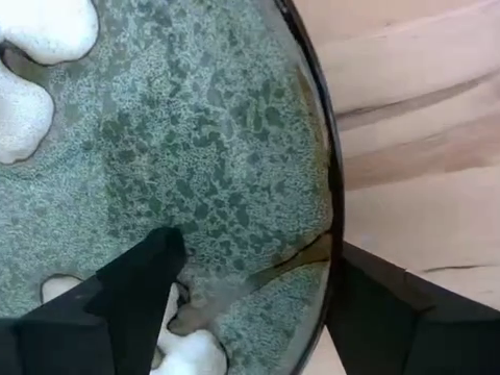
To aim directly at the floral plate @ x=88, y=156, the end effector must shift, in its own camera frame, up.
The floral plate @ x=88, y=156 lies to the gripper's left.
